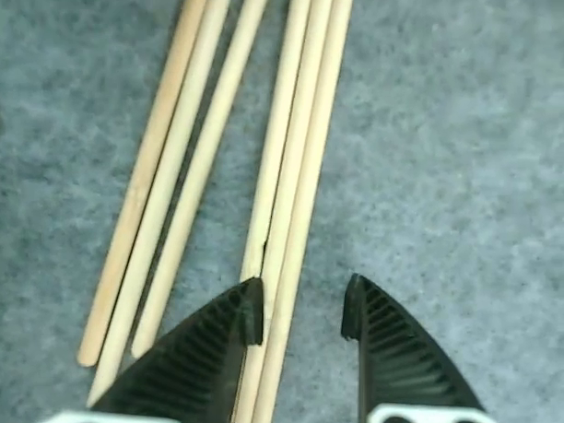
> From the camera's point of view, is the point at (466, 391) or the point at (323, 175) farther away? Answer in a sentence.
That would be the point at (323, 175).
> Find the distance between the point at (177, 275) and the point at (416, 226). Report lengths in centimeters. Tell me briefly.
Roughly 7 cm.
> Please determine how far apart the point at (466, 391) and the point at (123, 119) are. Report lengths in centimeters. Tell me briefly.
Roughly 11 cm in a straight line.
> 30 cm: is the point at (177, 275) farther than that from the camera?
no
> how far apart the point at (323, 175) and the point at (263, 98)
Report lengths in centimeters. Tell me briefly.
Close to 3 cm.
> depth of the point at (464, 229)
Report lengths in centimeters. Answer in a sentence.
I'd say 13 cm.
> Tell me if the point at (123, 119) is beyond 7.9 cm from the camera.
yes
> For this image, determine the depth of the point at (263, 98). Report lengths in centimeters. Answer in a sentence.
Its depth is about 12 cm.
